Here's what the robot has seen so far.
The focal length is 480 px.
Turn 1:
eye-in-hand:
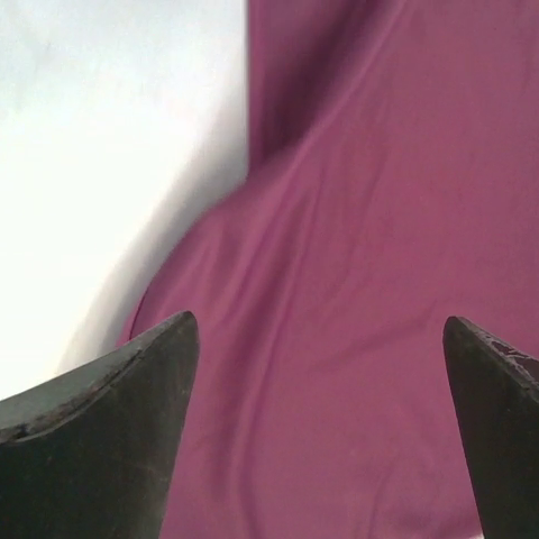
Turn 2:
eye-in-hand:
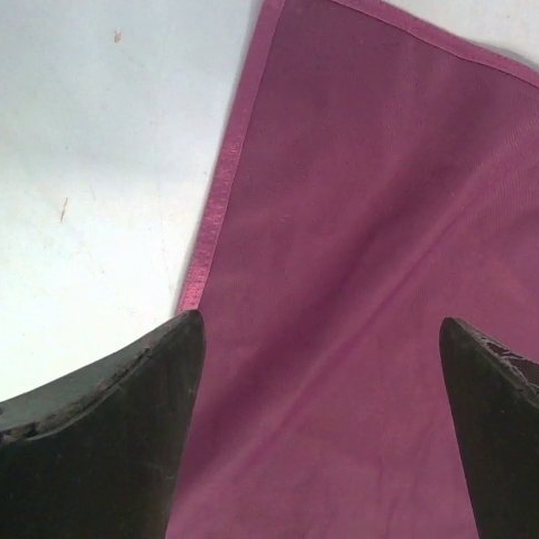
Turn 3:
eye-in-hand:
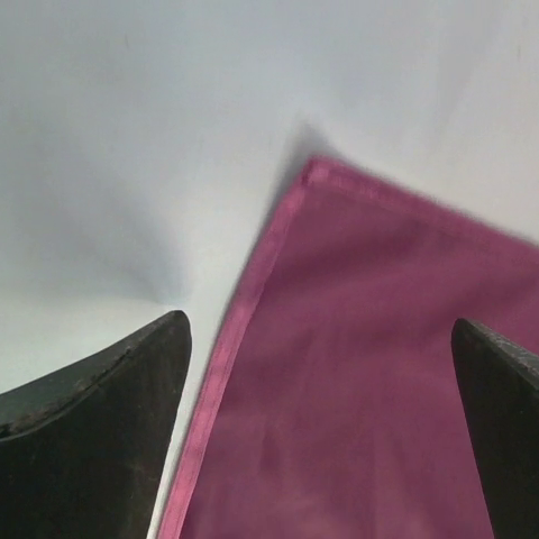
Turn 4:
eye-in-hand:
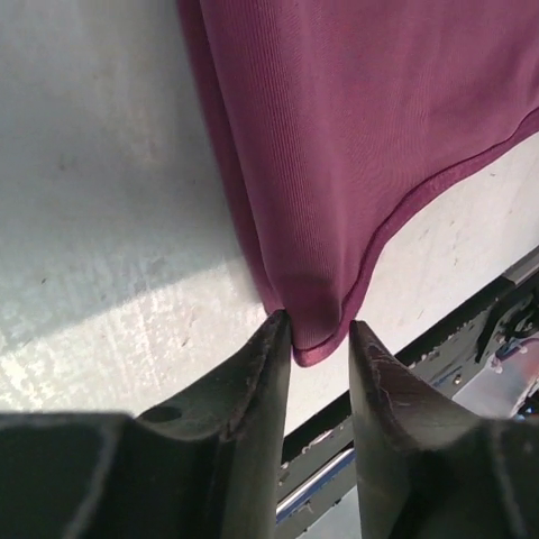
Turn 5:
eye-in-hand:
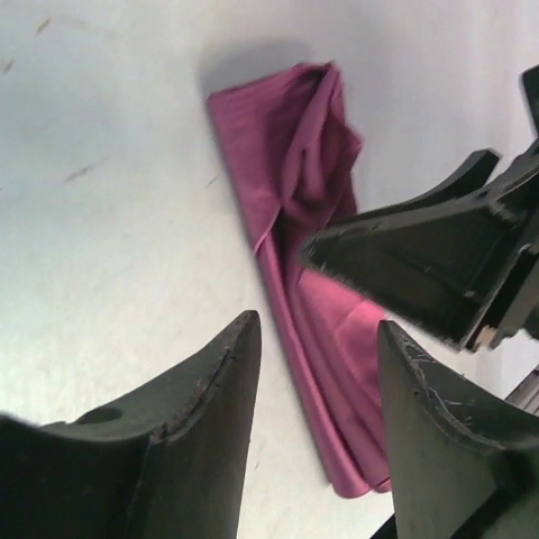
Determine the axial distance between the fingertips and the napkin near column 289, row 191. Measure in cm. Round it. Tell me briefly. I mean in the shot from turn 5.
9cm ahead.
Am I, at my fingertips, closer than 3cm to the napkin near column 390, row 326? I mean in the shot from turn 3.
Nope
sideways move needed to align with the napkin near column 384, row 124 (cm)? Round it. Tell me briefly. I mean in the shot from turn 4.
Something like 2cm right.
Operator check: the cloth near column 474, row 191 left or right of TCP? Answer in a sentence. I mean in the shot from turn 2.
Pretty sure it's right.
